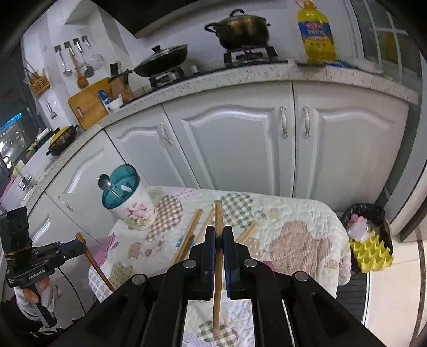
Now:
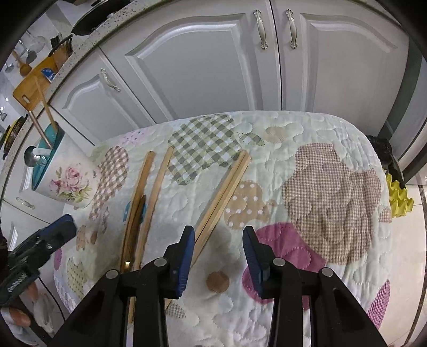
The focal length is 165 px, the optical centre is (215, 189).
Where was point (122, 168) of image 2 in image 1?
[177, 213]
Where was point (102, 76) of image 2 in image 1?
[160, 129]
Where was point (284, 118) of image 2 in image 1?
[282, 203]
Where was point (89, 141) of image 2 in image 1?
hidden
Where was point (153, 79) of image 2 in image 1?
[200, 145]
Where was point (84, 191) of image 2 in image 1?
[145, 221]
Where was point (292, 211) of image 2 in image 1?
[273, 255]
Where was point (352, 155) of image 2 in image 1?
[317, 228]
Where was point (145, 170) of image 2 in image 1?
[196, 220]
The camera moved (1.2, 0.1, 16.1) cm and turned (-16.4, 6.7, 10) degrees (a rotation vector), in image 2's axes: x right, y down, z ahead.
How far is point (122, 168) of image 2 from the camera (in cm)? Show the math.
Same point in image 1: (177, 213)
Lens distortion: too large to triangulate
Estimated depth ≈ 24.0 cm
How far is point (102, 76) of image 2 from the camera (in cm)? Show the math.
Same point in image 1: (160, 129)
Lens distortion: too large to triangulate
Estimated depth ≈ 33.5 cm
